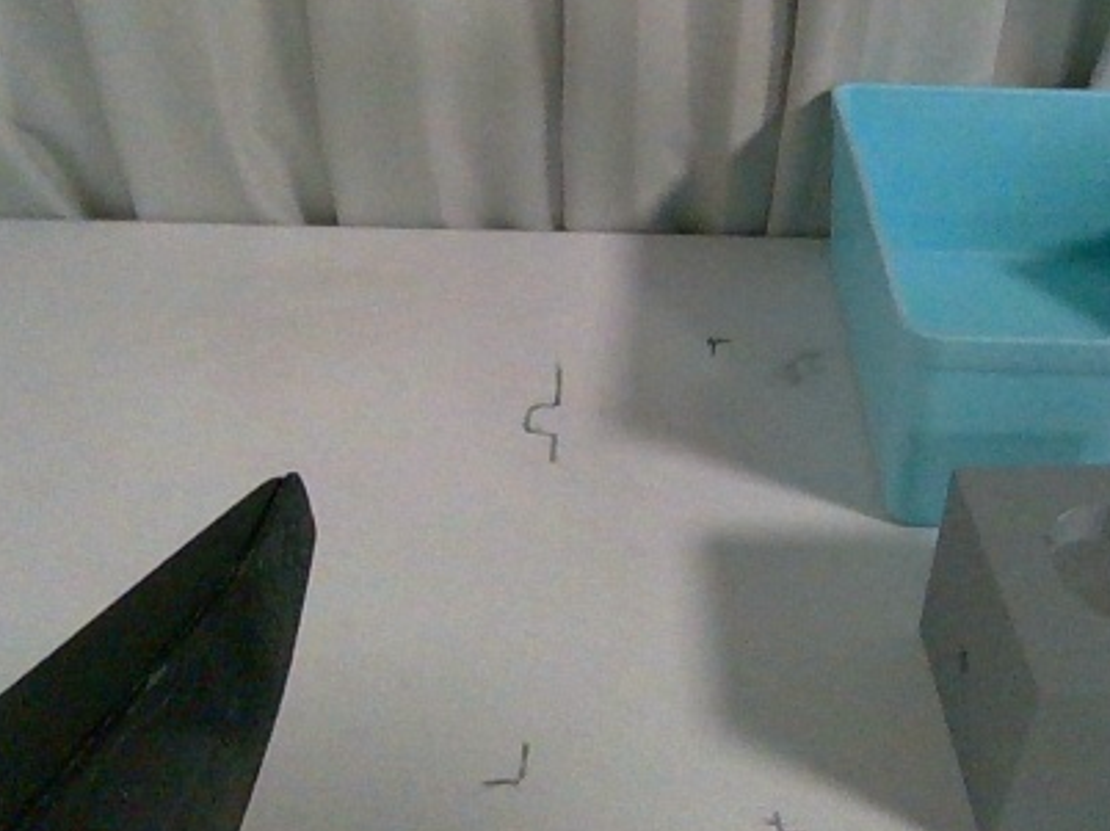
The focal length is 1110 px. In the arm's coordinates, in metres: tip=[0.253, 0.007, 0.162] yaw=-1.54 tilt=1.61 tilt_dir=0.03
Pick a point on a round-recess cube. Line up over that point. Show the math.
Round-recess cube: at (1100, 691)
Spot straight below the gripper: below the picture
Error right in the picture ≈ 0.122 m
Error up in the picture ≈ 0.127 m
Picture right, in the arm's axes = (cos(yaw), sin(yaw)) = (cos(-1.54), sin(-1.54)) = (0.031, -1.000)
Picture up, in the arm's axes = (-sin(yaw), cos(yaw)) = (1.000, 0.031)
Move = error right × picture right + error up × picture up = 0.122 × (0.031, -1.000) + 0.127 × (1.000, 0.031) = (0.131, -0.118) m
Target = tip + move = (0.253, 0.007) + (0.131, -0.118) = (0.384, -0.111) m
Distance to move = √(0.131² + (-0.118)²) = 0.176 m
Lined up to begin with (within 0.02 m)? 0.176 ≥ 0.02, so no
